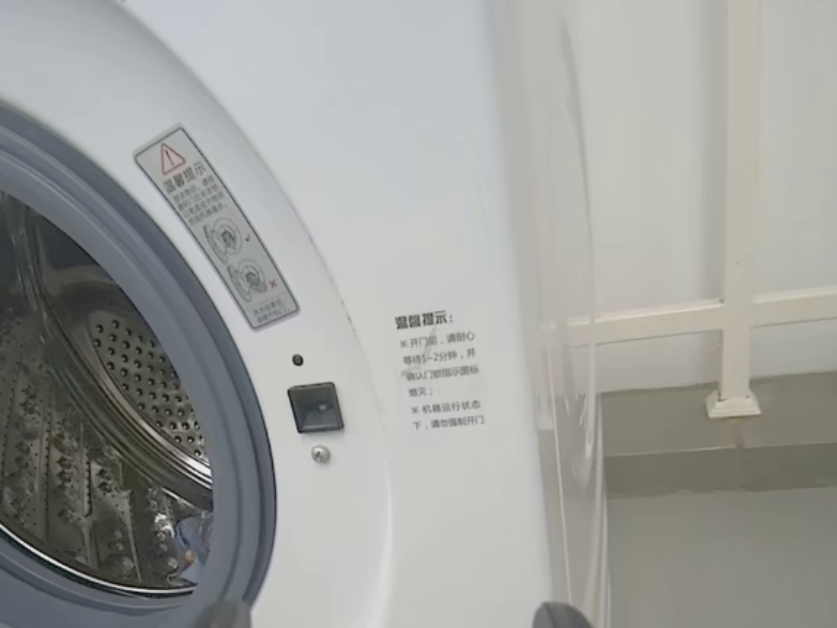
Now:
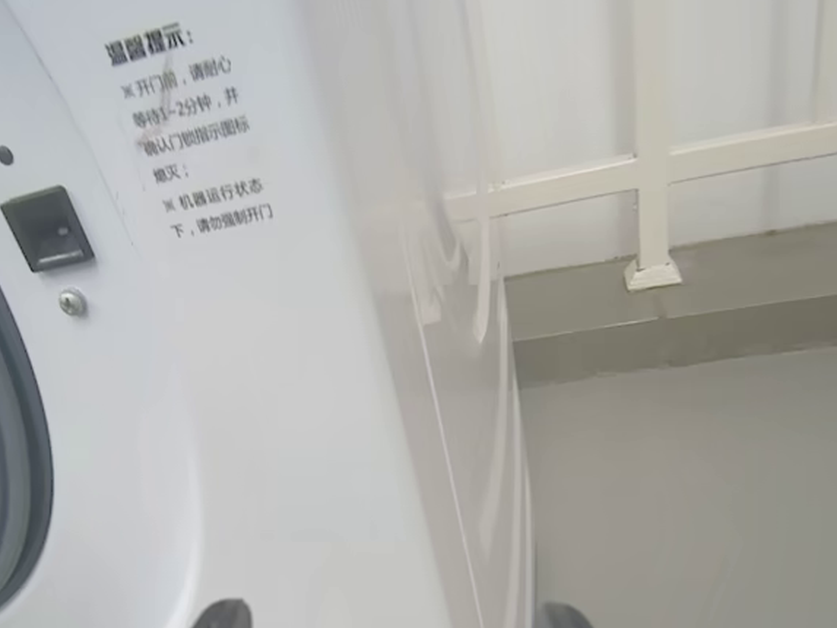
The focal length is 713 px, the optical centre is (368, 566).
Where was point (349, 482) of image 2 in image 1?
[505, 596]
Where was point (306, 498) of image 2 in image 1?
[470, 604]
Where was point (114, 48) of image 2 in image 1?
[400, 319]
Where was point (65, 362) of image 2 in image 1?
[305, 491]
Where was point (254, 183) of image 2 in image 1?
[475, 403]
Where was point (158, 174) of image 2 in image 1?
[412, 391]
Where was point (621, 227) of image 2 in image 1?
[704, 357]
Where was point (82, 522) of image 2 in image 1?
[283, 602]
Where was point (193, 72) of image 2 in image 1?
[449, 337]
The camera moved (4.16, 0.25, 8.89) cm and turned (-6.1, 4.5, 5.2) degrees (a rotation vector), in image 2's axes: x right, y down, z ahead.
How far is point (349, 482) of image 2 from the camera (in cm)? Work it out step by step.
In image 1: (505, 596)
Lens distortion: small
Corrected for the turn = (505, 596) rotated by (6.1, -4.5, -5.2) degrees = (447, 510)
Shift in x = 447 − 349 = 98 px
Pixels from centre = 447 − 368 = 79 px
Depth = (focal length × move right − pixels from centre × move ahead) / shift = (713 × 4.16 − 79 × 8.89) / 98 = (2966.08 − 702.31) / 98 = 2263.77 / 98 = 23.1 cm
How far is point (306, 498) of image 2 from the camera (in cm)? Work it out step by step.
In image 1: (470, 604)
Lens distortion: small
Corrected for the turn = (470, 604) rotated by (6.1, -4.5, -5.2) degrees = (413, 521)
Shift in x = 413 − 306 = 107 px
Pixels from centre = 413 − 368 = 45 px
Depth = (focal length × move right − pixels from centre × move ahead) / shift = (713 × 4.16 − 45 × 8.89) / 107 = (2966.08 − 400.05) / 107 = 2566.03 / 107 = 24.0 cm
